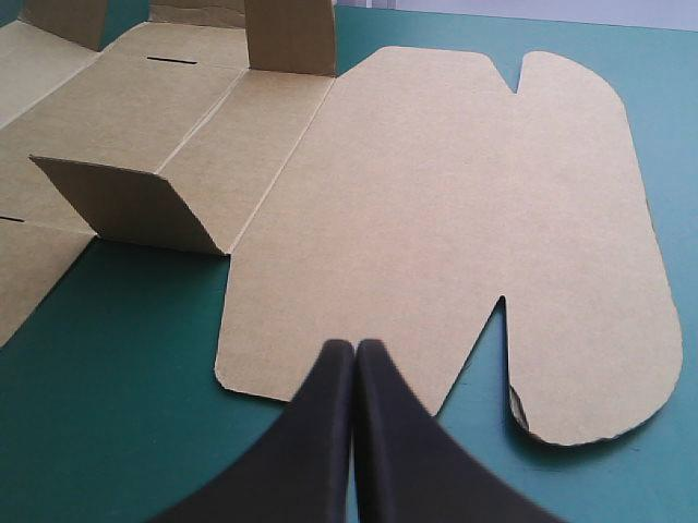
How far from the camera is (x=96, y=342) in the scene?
31.6 centimetres

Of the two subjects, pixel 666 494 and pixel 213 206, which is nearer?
pixel 666 494

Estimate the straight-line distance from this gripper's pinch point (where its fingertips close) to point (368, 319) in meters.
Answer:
0.20

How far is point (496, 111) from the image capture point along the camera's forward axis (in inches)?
20.07

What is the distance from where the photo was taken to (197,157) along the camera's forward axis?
0.45m

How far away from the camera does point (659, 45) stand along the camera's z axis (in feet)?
2.02

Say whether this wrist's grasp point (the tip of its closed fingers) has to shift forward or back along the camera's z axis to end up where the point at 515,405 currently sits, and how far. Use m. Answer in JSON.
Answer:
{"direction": "forward", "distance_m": 0.156}

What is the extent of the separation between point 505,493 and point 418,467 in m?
0.01

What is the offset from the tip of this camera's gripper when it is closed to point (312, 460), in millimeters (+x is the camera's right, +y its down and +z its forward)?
(-6, -2, -49)

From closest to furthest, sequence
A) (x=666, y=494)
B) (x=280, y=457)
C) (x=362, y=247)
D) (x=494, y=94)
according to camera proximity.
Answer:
(x=280, y=457) < (x=666, y=494) < (x=362, y=247) < (x=494, y=94)

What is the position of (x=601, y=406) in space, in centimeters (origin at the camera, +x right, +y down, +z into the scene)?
(12.9, 8.7, 27.7)

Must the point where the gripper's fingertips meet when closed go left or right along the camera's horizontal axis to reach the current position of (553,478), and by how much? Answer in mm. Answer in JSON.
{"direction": "right", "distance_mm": 94}

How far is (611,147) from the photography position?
0.46 metres

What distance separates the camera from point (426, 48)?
61.5 centimetres

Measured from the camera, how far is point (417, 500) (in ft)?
0.21

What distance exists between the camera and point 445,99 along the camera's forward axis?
0.53 metres

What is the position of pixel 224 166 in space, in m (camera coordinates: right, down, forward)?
(-0.101, -0.057, 0.439)

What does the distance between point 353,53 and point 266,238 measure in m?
0.32

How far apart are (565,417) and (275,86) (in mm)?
402

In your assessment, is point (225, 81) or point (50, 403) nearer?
point (50, 403)

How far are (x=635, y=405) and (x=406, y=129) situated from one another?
11.78 inches

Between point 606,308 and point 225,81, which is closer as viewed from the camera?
point 606,308

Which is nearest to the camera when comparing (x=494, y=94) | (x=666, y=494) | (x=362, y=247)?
(x=666, y=494)

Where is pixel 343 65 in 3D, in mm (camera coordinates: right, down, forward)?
(-5, -183, 581)

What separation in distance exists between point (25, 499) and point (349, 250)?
221 mm

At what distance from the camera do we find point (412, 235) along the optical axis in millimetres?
382

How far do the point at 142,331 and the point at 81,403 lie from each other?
0.165 feet
